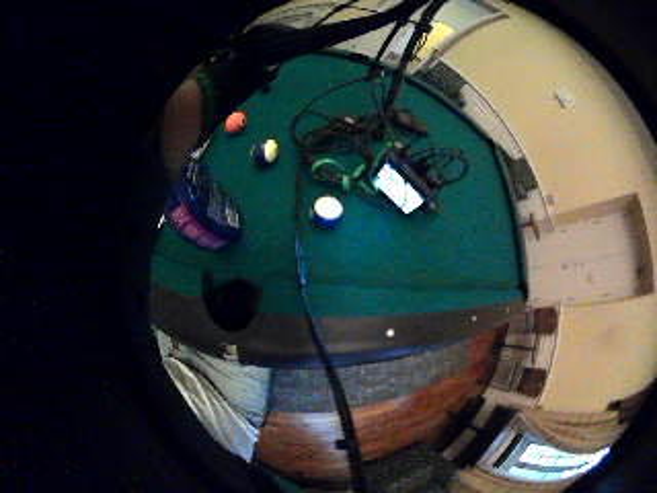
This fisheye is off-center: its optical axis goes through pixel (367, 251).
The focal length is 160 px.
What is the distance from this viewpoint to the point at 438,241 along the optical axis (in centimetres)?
40.5

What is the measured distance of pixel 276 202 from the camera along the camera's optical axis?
10.83 inches

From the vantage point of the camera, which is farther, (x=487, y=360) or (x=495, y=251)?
(x=487, y=360)

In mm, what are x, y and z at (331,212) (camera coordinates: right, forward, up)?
(-62, 256, 68)

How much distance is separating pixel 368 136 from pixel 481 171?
2.093 feet

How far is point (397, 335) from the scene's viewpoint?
0.336m

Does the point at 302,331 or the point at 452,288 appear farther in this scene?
the point at 452,288

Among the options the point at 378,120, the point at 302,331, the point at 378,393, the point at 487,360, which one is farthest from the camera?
the point at 487,360

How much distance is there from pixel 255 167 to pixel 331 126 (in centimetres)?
22.2

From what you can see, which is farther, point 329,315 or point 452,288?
point 452,288

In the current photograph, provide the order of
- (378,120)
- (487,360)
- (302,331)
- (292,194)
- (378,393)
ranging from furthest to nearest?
(487,360), (378,393), (378,120), (292,194), (302,331)

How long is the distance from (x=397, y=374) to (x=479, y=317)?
121.1 centimetres

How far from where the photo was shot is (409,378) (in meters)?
1.244

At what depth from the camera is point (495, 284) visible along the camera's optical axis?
1.613 feet

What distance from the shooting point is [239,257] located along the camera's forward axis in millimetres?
233

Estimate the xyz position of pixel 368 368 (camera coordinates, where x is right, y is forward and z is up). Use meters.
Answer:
(0.005, 1.172, -1.036)

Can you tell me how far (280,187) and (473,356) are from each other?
2493mm

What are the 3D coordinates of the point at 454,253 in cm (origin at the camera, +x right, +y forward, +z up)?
(25.6, 42.2, -0.4)

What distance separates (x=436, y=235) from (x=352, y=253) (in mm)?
244

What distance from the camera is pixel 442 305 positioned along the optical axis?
35.0cm

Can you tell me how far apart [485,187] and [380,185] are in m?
0.613

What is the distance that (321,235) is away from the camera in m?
0.297

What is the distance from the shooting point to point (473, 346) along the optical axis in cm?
155.6
